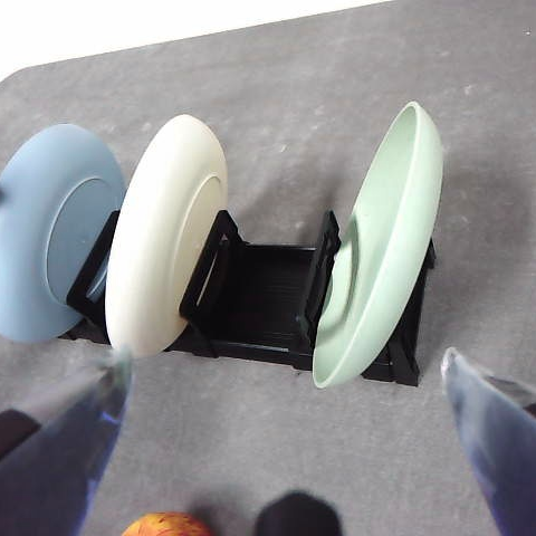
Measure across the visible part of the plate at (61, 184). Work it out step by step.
True size ≈ 18.4 cm
Opposite edges: (8, 338), (81, 128)
Apparent size = √((81 - 8)² + (338 - 128)²) = 222 px
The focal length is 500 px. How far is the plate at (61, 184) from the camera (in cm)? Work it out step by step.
Depth = focal length × true size / apparent size = 500 × 18.4 / 222 = 41.4 cm
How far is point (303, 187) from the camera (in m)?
0.537
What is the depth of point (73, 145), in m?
0.420
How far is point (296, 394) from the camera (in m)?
0.408
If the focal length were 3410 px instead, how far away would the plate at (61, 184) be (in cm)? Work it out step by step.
Depth = focal length × true size / apparent size = 3410 × 18.4 / 222 = 282.6 cm
